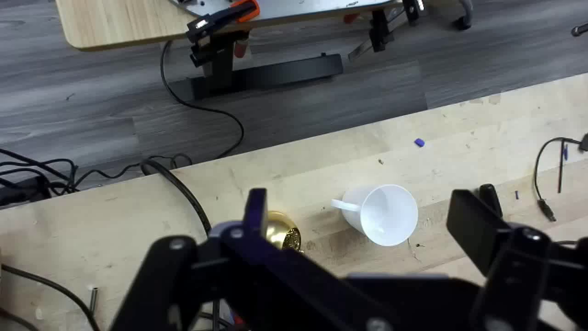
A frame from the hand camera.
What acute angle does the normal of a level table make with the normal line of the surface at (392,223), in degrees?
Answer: 8 deg
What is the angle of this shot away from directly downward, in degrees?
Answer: 10 deg
